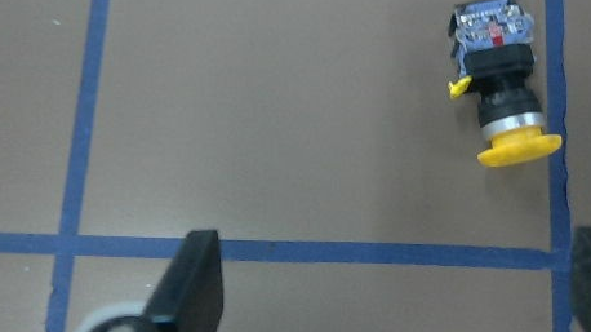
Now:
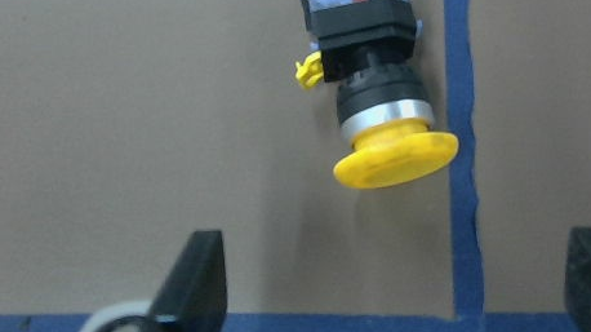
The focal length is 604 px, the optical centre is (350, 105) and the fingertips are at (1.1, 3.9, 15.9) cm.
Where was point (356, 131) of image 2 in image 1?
[494, 132]
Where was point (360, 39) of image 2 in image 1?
[498, 71]
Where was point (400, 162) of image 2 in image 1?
[527, 153]
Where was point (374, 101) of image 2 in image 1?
[507, 113]
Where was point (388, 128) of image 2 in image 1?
[518, 132]
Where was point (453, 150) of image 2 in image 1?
[559, 145]
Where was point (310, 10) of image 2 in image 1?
[464, 51]
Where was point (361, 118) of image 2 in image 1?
[498, 124]
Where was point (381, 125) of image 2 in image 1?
[513, 130]
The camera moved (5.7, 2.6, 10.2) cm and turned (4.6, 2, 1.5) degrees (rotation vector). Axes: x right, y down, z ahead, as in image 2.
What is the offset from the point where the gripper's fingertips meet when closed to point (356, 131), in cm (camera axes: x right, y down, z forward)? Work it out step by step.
In image 1: (494, 132)
Lens distortion: small
Corrected for the turn = (494, 132) rotated by (-4.6, -2, -1.5) degrees = (474, 177)
Disparity in x = 474 − 356 = 118 px
Pixels from centre = 474 − 350 = 124 px
Depth = (focal length × move right − pixels from centre × move ahead) / disparity = (604 × 5.7 − 124 × 10.2) / 118 = (3442.8 − 1264.8) / 118 = 2178 / 118 = 18.5 cm
Right of the camera = (x − centre x) × depth / focal length = (356 − 350) × 18.5 / 604 = 0.2 cm
Down from the camera = (y − centre y) × depth / focal length = (131 − 105) × 18.5 / 604 = 0.8 cm
Offset = (right, down, depth) − fingertips = (0.2, 0.8, 18.5) − (1.1, 3.9, 15.9) = (-0.9, -3.1, 2.6) cm
Between the fingers? no
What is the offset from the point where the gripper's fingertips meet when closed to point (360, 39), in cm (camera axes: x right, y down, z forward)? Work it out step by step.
In image 1: (498, 71)
Lens distortion: small
Corrected for the turn = (498, 71) rotated by (-4.6, -2, -1.5) degrees = (475, 116)
Disparity in x = 475 − 360 = 115 px
Pixels from centre = 475 − 350 = 125 px
Depth = (focal length × move right − pixels from centre × move ahead) / disparity = (604 × 5.7 − 125 × 10.2) / 115 = (3442.8 − 1275) / 115 = 2167.8 / 115 = 18.9 cm
Right of the camera = (x − centre x) × depth / focal length = (360 − 350) × 18.9 / 604 = 0.3 cm
Down from the camera = (y − centre y) × depth / focal length = (39 − 105) × 18.9 / 604 = -2.1 cm
Offset = (right, down, depth) − fingertips = (0.3, -2.1, 18.9) − (1.1, 3.9, 15.9) = (-0.8, -6.0, 3.0) cm
Between the fingers? no
